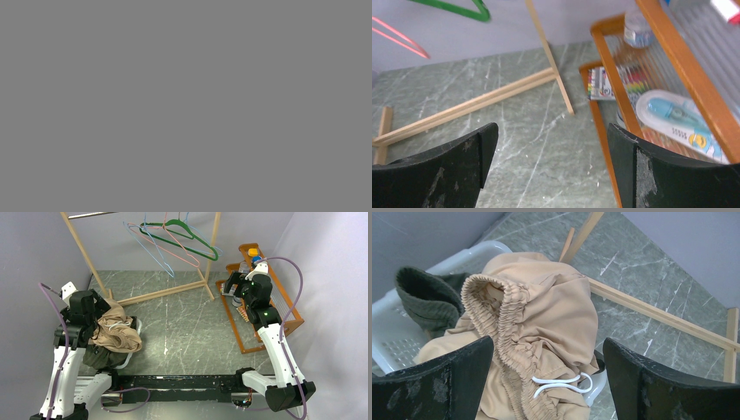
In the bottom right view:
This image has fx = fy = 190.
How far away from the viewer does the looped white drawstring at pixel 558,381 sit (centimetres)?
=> 24.2 centimetres
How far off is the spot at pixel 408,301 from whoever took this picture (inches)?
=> 9.7 inches
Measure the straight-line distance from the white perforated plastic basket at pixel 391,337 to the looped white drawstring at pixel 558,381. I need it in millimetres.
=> 280 millimetres
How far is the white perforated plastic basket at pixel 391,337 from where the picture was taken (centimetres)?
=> 30.0 centimetres
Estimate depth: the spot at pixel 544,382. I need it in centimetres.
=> 23.1 centimetres
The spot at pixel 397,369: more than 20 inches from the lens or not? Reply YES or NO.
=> NO
